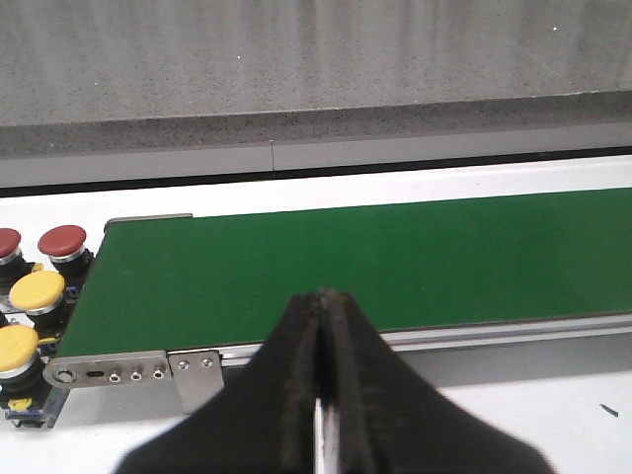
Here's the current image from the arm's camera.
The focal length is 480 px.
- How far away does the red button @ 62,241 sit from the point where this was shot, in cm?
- 41.3 centimetres from the camera.
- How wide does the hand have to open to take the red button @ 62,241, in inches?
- Close to 1.5 inches.
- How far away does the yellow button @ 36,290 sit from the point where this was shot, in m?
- Its depth is about 0.367 metres.
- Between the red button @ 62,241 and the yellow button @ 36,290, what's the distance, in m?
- approx 0.058 metres
